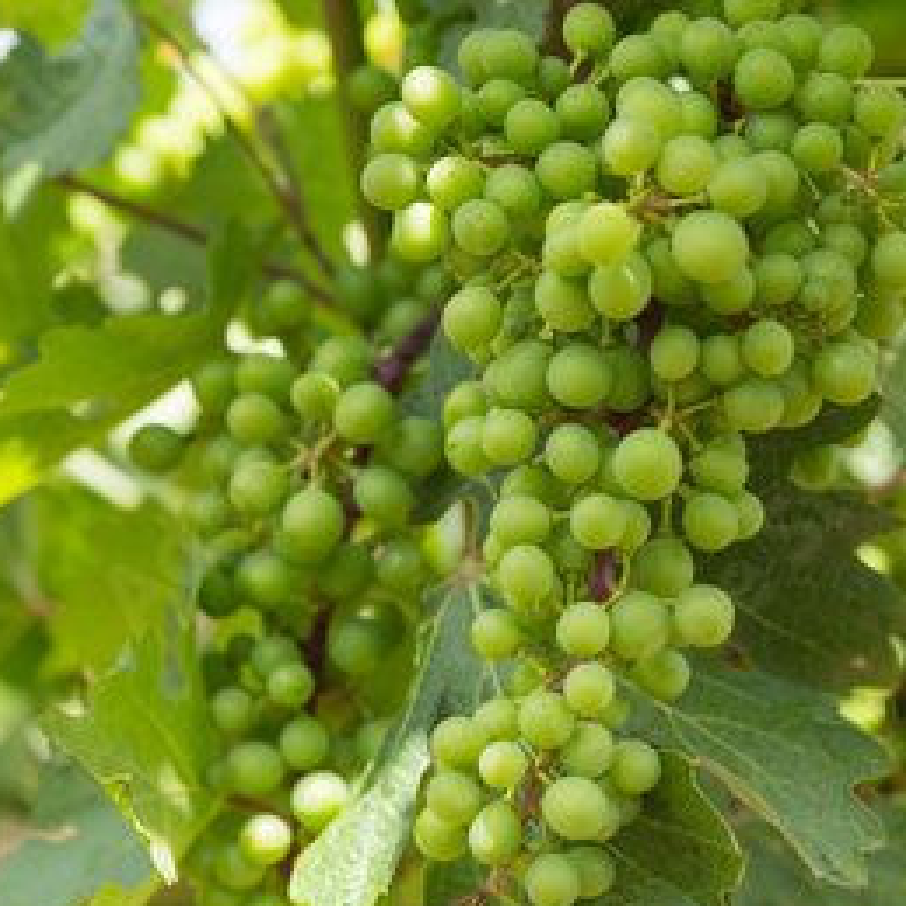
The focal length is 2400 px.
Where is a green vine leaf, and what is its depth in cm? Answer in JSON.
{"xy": [393, 778], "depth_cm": 41.4}
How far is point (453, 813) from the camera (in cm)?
38.8
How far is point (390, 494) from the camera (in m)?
0.434
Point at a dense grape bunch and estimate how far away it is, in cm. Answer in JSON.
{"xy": [292, 669], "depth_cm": 43.6}
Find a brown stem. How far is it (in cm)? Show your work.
Position in the image: (250, 152)
Edge pixels: (145, 15), (330, 274)
Span in pixels = sqrt((330 - 145)^2 + (274 - 15)^2) = 318 px
True span ≈ 7.0 cm
Depth = focal length * true span / span in pixels = 2400 * 7.0 / 318 = 52.8 cm
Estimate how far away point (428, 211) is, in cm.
40.6
